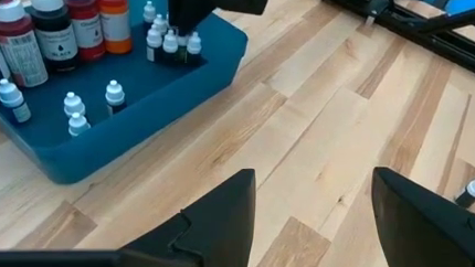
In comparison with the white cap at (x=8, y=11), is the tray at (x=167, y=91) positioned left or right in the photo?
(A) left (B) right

B

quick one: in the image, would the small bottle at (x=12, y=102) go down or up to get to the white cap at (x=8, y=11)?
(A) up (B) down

A

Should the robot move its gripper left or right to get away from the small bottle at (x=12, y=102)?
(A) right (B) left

A

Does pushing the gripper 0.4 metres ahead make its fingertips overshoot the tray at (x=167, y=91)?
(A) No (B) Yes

B

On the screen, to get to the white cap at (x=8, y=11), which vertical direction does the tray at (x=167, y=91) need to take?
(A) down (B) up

B

